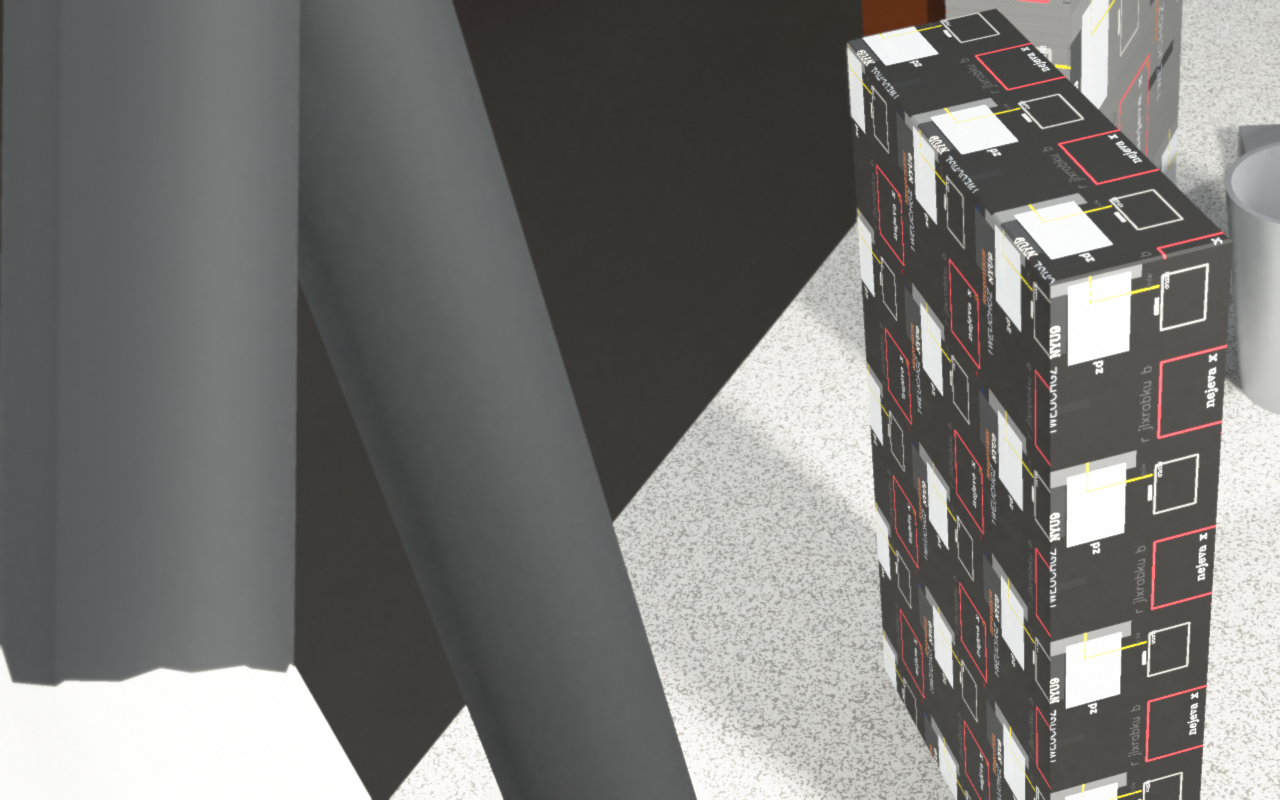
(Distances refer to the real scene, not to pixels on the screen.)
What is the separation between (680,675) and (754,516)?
4.41 inches

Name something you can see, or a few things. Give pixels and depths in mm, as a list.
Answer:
- box (1036,420): 633 mm

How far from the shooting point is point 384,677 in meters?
1.900

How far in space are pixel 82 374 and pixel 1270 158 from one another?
0.762 meters

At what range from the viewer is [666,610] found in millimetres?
950

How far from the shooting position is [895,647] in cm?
87.4

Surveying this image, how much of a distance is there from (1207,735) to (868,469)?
9.02 inches

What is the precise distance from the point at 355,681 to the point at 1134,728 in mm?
1277

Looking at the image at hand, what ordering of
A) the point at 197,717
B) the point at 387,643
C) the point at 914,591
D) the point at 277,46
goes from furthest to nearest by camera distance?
1. the point at 387,643
2. the point at 914,591
3. the point at 277,46
4. the point at 197,717

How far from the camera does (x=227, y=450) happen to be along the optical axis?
36.9 centimetres

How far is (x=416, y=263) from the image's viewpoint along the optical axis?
458 mm

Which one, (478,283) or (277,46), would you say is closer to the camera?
(277,46)

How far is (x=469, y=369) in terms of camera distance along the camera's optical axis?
47.8cm

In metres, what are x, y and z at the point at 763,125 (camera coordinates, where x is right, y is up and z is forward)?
(0.157, 0.348, 2.673)

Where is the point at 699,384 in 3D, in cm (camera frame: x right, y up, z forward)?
(6.3, 1.6, 222.1)

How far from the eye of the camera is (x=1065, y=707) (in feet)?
2.259

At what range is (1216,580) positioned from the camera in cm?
92.5

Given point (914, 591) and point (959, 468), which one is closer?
point (959, 468)
